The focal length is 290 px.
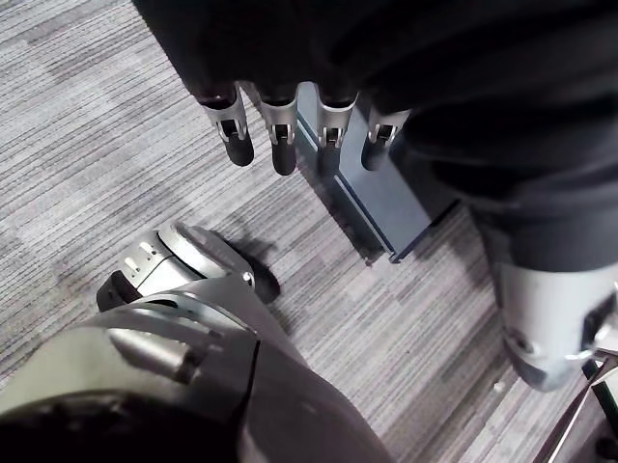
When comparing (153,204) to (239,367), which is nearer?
(239,367)

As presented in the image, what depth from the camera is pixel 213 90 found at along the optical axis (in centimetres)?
9.4

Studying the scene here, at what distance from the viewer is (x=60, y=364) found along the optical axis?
101mm

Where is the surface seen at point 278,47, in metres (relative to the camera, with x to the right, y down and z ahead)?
(-0.009, -0.046, 0.071)

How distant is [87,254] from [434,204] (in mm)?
599

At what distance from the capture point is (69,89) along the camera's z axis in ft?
1.587

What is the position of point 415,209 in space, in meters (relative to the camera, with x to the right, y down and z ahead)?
(0.174, -0.053, 0.522)

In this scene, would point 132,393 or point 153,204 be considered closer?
point 132,393

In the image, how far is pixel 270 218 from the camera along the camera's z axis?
579 millimetres

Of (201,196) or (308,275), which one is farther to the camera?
(308,275)

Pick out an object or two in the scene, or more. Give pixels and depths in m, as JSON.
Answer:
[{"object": "carpet", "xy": [106, 145], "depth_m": 0.498}]

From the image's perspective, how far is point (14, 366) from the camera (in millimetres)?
448

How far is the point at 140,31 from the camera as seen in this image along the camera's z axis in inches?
20.41

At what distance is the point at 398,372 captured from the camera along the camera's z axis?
0.652 metres

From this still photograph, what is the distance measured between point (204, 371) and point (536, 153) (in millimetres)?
122

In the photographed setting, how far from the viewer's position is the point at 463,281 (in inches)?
28.19

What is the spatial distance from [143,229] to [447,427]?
30.66 inches

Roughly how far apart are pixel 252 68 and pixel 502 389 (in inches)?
36.36
